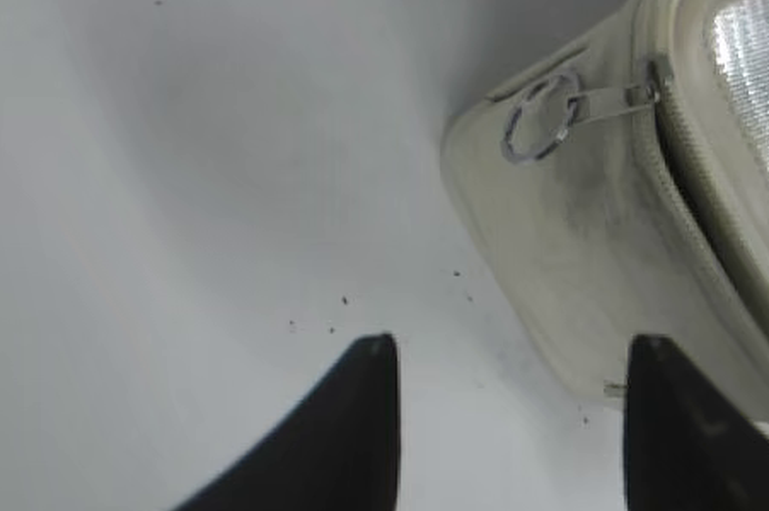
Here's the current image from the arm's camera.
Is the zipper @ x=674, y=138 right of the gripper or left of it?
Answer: right
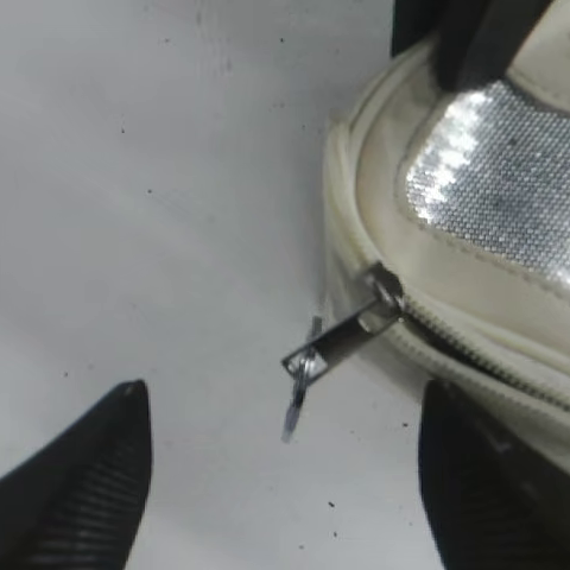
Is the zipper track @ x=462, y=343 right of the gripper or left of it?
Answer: right
